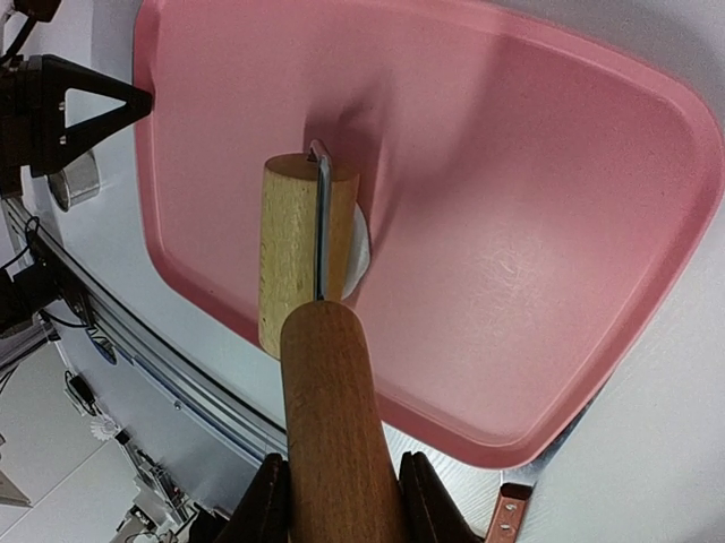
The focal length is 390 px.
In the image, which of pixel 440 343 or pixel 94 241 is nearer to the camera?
pixel 440 343

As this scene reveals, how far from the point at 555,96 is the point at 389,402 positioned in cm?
19.3

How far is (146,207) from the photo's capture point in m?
0.263

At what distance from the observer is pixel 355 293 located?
209mm

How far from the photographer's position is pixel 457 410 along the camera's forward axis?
0.215 metres

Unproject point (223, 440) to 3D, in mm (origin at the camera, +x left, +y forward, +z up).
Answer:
(145, 391, -188)

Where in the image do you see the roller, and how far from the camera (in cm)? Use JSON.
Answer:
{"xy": [298, 249], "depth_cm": 15.3}

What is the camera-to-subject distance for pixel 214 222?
0.241 metres

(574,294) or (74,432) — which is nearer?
(574,294)

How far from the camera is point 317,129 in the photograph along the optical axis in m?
0.173

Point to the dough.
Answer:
(355, 243)

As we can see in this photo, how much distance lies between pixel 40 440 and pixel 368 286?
172.0cm

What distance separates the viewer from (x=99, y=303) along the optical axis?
425 millimetres

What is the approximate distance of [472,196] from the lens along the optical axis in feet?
0.505

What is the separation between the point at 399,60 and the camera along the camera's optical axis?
0.460 ft

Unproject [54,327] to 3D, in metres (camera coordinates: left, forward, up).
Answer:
(0.637, 0.657, -0.118)

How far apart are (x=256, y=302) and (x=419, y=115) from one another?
16.6cm

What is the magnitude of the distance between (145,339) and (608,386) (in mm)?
427

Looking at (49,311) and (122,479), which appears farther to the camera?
(122,479)
